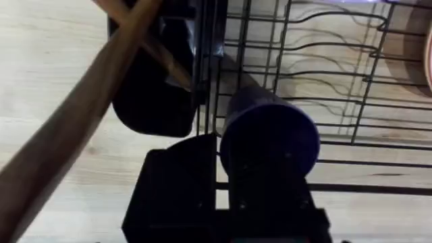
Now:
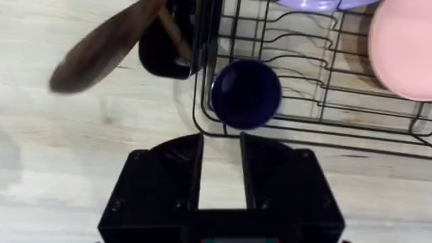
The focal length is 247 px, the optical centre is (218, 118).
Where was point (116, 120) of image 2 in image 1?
[101, 150]
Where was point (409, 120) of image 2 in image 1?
out of view
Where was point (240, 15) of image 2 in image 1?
[251, 13]
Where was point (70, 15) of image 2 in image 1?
[21, 23]
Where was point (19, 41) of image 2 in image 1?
out of view
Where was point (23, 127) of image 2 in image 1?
out of view
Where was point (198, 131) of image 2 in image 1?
hidden
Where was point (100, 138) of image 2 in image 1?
[84, 170]
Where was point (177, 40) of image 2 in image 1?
[168, 69]
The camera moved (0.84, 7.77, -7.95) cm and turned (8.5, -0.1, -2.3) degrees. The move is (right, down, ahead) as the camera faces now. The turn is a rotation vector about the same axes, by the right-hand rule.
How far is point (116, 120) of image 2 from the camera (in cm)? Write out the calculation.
Match in image 1: (101, 150)
Lens distortion: small
Without the rotation = (101, 150) rotated by (-8.5, 0.1, 2.3) degrees = (96, 183)
Parallax in y = 183 - 120 = 63 px
Pixels from centre = 183 - 118 = 65 px
Depth = (focal length * move down - pixels from centre * move ahead) / parallax = (247 * 7.77 - 65 * (-7.95)) / 63 = (1919.19 - (-516.75)) / 63 = 2435.94 / 63 = 38.7 cm
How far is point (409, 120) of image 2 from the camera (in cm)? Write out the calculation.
Match in image 1: out of view, so can't triangulate
Depth by eye ≈ 40.3 cm
